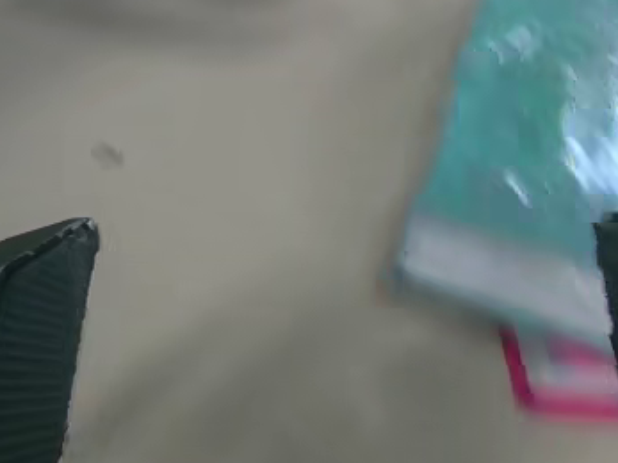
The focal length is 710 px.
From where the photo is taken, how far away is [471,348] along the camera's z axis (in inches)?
8.91

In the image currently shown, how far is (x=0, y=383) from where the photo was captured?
70 millimetres

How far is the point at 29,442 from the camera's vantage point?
0.08 metres

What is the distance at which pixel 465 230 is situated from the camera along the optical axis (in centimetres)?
21.4

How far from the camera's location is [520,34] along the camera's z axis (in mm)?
244

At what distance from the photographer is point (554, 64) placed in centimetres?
23.5

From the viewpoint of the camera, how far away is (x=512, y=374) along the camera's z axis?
22.3 centimetres
